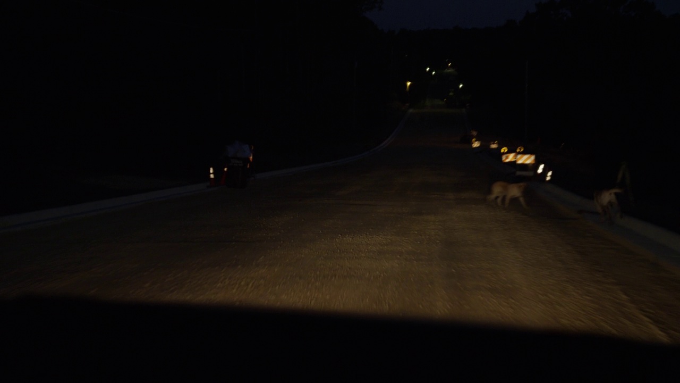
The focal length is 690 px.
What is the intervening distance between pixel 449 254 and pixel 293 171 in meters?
22.8

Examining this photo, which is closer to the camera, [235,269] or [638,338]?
[638,338]

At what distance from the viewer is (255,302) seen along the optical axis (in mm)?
7883

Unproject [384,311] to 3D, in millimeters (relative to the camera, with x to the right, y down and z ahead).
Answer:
(488, 1303, 7512)

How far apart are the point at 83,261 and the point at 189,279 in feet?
7.69

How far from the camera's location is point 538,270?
9.76 meters

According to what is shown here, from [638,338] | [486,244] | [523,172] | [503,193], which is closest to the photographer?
[638,338]

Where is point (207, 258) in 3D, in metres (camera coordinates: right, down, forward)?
(-2.03, 1.02, 10.61)

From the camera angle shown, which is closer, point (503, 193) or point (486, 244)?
point (486, 244)

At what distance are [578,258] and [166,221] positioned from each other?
8807 millimetres

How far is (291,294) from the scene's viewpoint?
27.1 feet

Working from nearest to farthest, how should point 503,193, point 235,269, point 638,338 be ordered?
point 638,338, point 235,269, point 503,193

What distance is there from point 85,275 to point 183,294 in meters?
1.99

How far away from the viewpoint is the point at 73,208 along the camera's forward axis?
1711cm

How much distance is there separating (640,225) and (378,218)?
17.6 feet

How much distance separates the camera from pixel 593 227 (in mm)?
13984

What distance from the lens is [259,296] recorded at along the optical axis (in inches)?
323

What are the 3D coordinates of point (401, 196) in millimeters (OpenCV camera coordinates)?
(1823, 149, 20344)

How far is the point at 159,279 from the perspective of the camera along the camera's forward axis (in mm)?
9141

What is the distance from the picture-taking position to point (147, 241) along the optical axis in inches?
488

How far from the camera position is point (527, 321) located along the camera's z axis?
23.5 feet

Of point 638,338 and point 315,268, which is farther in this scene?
point 315,268

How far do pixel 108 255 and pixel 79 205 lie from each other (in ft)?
23.7
